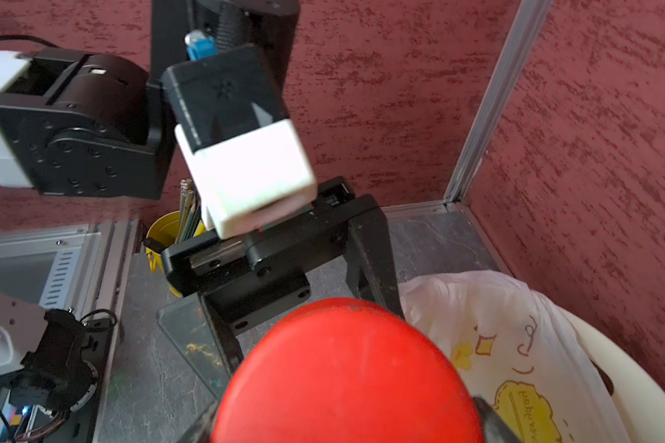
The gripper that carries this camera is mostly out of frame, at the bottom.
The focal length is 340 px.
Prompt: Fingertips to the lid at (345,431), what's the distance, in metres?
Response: 0.025 metres

